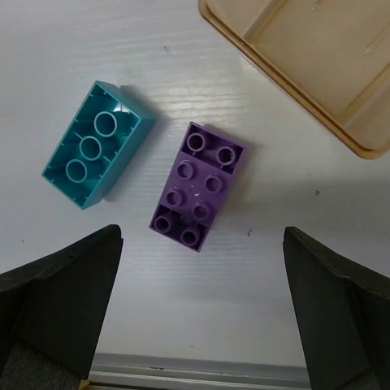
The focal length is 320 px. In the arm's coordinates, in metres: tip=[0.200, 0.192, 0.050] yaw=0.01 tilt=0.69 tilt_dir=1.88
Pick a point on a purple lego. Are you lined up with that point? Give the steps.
Purple lego: pixel (199, 187)
Spot straight below the gripper: (211, 221)
Gap right in the picture ≈ -0.007 m
Gap up in the picture ≈ 0.017 m
Picture right, in the arm's axes = (cos(yaw), sin(yaw)) = (cos(0.01), sin(0.01)) = (1.000, 0.010)
Picture up, in the arm's axes = (-sin(yaw), cos(yaw)) = (-0.010, 1.000)
Move = gap right × picture right + gap up × picture up = -0.007 × (1.000, 0.010) + 0.017 × (-0.010, 1.000) = (-0.007, 0.017) m
Goal = tip + move = (0.200, 0.192) + (-0.007, 0.017) = (0.193, 0.209) m
Distance to move = √((-0.007)² + 0.017²) = 0.018 m
Lined up (within 0.02 m)? 0.018 < 0.02, so yes
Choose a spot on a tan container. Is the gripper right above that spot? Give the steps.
Tan container: pixel (336, 57)
Spot straight below the gripper: (211, 221)
Gap right in the picture ≈ 0.058 m
Gap up in the picture ≈ 0.082 m
Picture right, in the arm's axes = (cos(yaw), sin(yaw)) = (cos(0.01), sin(0.01)) = (1.000, 0.010)
Picture up, in the arm's axes = (-sin(yaw), cos(yaw)) = (-0.010, 1.000)
Move = gap right × picture right + gap up × picture up = 0.058 × (1.000, 0.010) + 0.082 × (-0.010, 1.000) = (0.057, 0.083) m
Goal = tip + move = (0.200, 0.192) + (0.057, 0.083) = (0.257, 0.275) m
Distance to move = √(0.057² + 0.083²) = 0.101 m
Lined up (within 0.02 m)? 0.101 ≥ 0.02, so no
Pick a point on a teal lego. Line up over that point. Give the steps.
Teal lego: pixel (98, 143)
Spot straight below the gripper: (211, 221)
Gap right in the picture ≈ -0.060 m
Gap up in the picture ≈ 0.039 m
Picture right, in the arm's axes = (cos(yaw), sin(yaw)) = (cos(0.01), sin(0.01)) = (1.000, 0.010)
Picture up, in the arm's axes = (-sin(yaw), cos(yaw)) = (-0.010, 1.000)
Move = gap right × picture right + gap up × picture up = -0.060 × (1.000, 0.010) + 0.039 × (-0.010, 1.000) = (-0.060, 0.038) m
Goal = tip + move = (0.200, 0.192) + (-0.060, 0.038) = (0.140, 0.230) m
Distance to move = √((-0.060)² + 0.038²) = 0.071 m
Lined up already (within 0.02 m)? 0.071 ≥ 0.02, so no
